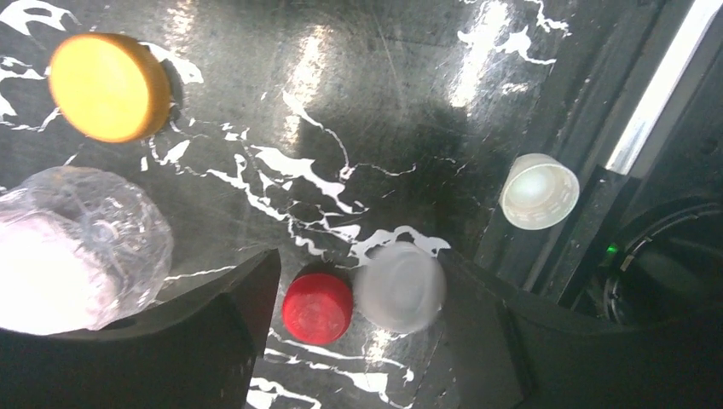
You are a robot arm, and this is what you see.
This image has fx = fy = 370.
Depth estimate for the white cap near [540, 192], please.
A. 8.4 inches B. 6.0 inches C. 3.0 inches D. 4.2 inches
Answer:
B
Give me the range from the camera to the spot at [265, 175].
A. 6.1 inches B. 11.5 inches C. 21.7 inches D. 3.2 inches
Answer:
A
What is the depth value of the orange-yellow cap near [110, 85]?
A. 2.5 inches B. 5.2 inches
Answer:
B
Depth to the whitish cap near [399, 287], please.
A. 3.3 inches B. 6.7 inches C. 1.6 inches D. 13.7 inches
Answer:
B
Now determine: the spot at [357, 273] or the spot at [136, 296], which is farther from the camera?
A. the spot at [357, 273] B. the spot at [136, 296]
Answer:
A
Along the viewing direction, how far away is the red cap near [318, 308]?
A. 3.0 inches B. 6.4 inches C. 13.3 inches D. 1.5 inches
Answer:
B
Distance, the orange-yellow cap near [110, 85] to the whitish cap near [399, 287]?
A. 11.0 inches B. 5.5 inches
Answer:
B
